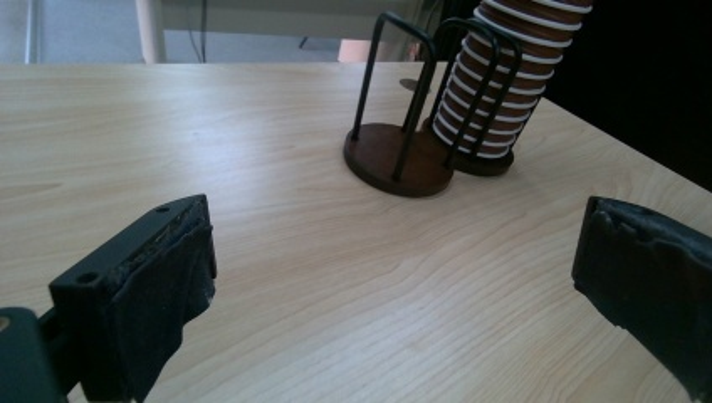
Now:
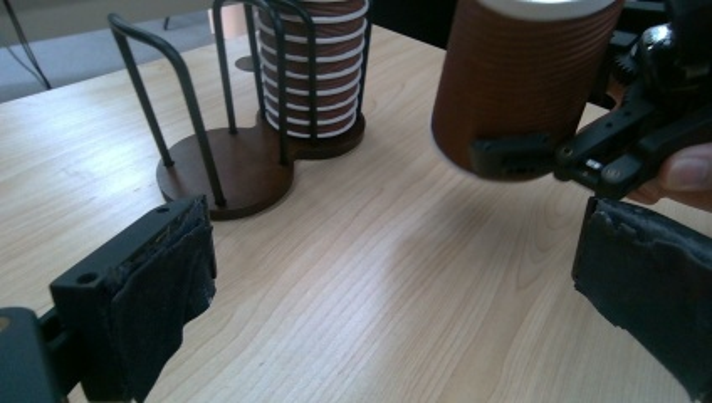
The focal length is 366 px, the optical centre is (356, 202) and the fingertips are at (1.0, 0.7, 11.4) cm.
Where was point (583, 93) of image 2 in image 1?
out of view
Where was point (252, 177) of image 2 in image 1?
[422, 168]
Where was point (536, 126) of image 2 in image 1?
out of view
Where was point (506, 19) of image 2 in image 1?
out of view
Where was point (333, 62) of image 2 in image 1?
[518, 95]
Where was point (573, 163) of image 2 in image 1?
out of view
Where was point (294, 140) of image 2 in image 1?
[455, 151]
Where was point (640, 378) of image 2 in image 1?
out of view
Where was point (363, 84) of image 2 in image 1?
[524, 124]
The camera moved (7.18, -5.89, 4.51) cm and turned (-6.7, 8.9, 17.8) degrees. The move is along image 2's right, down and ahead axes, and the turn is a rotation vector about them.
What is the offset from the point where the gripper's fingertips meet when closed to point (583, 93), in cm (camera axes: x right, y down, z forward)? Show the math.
In image 1: out of view, so can't triangulate
Depth ≈ 18.7 cm
Right of the camera ≈ 11.8 cm
Down from the camera ≈ -5.6 cm
Offset = (right, down, depth) - fingertips = (11.8, -5.6, 18.7) - (1.0, 0.7, 11.4) = (10.8, -6.3, 7.3) cm
Between the fingers? no
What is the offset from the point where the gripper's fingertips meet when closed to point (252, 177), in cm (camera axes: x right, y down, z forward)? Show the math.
In image 1: (422, 168)
Lens distortion: small
Without the rotation = (422, 168) rotated by (6.7, -8.9, -17.8) degrees = (346, 115)
Shift in x = 346 - 252 = 94 px
Pixels from centre = 346 - 356 = -10 px
Depth = (focal length · move right - pixels from centre · move ahead) / shift = (366 · 7.18 - (-10) · 4.51) / 94 = (2627.88 - (-45.1)) / 94 = 2672.98 / 94 = 28.4 cm
Right of the camera = (x - centre x) · depth / focal length = (252 - 356) · 28.4 / 366 = -8.1 cm
Down from the camera = (y - centre y) · depth / focal length = (177 - 202) · 28.4 / 366 = -1.9 cm
Offset = (right, down, depth) - fingertips = (-8.1, -1.9, 28.4) - (1.0, 0.7, 11.4) = (-9.1, -2.6, 17.0) cm
Between the fingers? no
